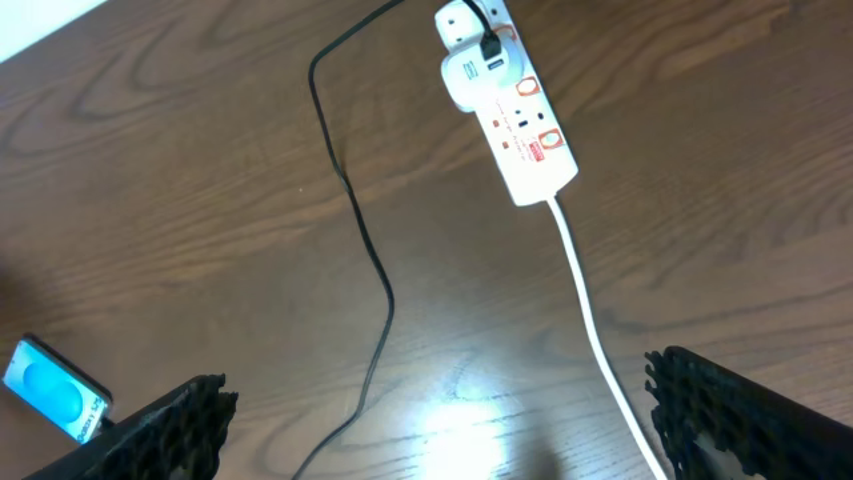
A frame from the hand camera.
Operator: Does the robot need to move its hand up or down, as its camera sees things, to point at the white adapter at x=496, y=88? Tell me briefly.
Robot: Move the hand up.
Operator: how far do the fingers have to go forward to get to the white adapter at x=496, y=88
Report lengths in inches. No need to be exact. Tell me briefly.
Robot: Looks like 13 inches.
Operator: I'm aiming for the white adapter at x=496, y=88: left or right from here? Tell me briefly.
Robot: Looks like right.
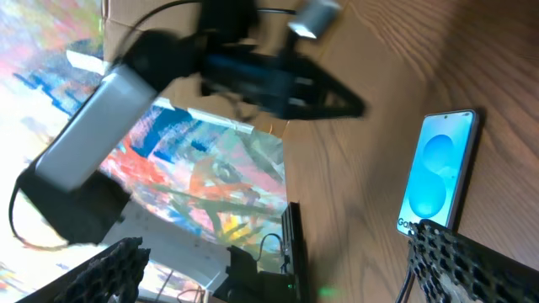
Operator: how far do the fingers have to go forward to get to the phone
Report lengths in inches. No need to be exact. Tell me briefly.
Robot: Looks like 7 inches.
Operator: I'm aiming for the phone: left or right from here? Tell me briefly.
Robot: Looks like right.
